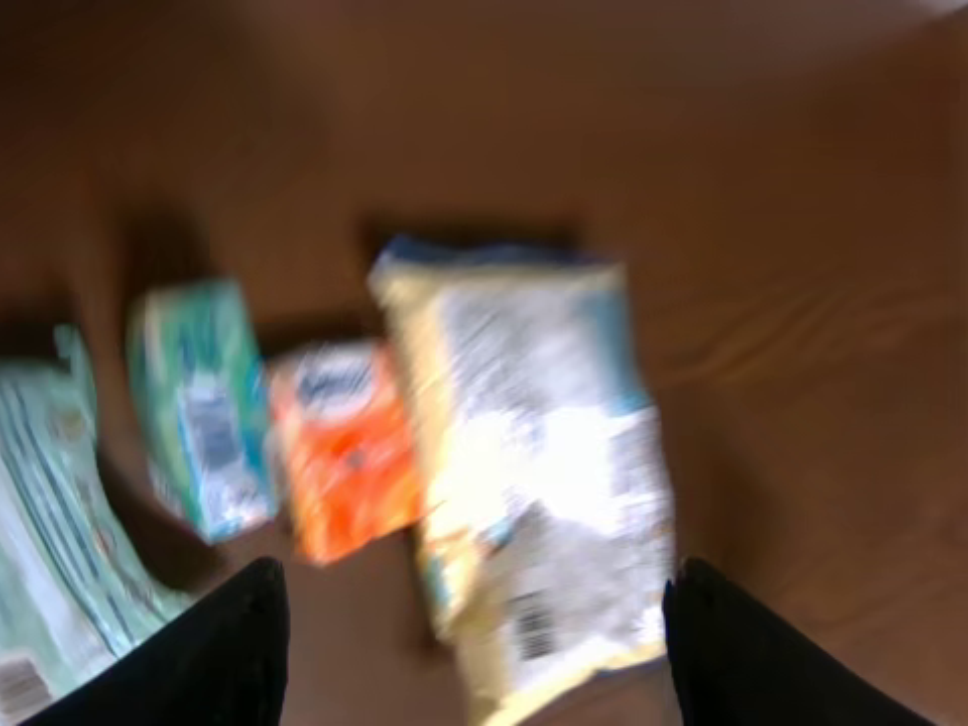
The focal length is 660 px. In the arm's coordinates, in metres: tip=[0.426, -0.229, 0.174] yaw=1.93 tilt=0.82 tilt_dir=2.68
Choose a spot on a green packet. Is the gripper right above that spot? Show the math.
Green packet: at (192, 345)
Spot straight below the gripper: (207, 496)
Error right in the image ≈ -0.007 m
Error up in the image ≈ 0.045 m
Image right, in the arm's axes = (cos(yaw), sin(yaw)) = (cos(1.93), sin(1.93)) = (-0.352, 0.936)
Image up, in the arm's axes = (-sin(yaw), cos(yaw)) = (-0.936, -0.352)
Move = error right × image right + error up × image up = -0.007 × (-0.352, 0.936) + 0.045 × (-0.936, -0.352) = (-0.040, -0.022) m
New position = tip + move = (0.426, -0.229) + (-0.040, -0.022) = (0.386, -0.251) m
Distance to move = √((-0.040)² + (-0.022)²) = 0.046 m
Lined up (within 0.02 m)? 0.046 ≥ 0.02, so no
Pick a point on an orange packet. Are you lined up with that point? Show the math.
Orange packet: at (335, 394)
Spot straight below the gripper: (207, 496)
Error right in the image ≈ 0.052 m
Error up in the image ≈ 0.032 m
Image right, in the arm's axes = (cos(yaw), sin(yaw)) = (cos(1.93), sin(1.93)) = (-0.352, 0.936)
Image up, in the arm's axes = (-sin(yaw), cos(yaw)) = (-0.936, -0.352)
Move = error right × image right + error up × image up = 0.052 × (-0.352, 0.936) + 0.032 × (-0.936, -0.352) = (-0.048, 0.037) m
New position = tip + move = (0.426, -0.229) + (-0.048, 0.037) = (0.378, -0.192) m
Distance to move = √((-0.048)² + 0.037²) = 0.061 m
Lined up (within 0.02 m)? 0.061 ≥ 0.02, so no
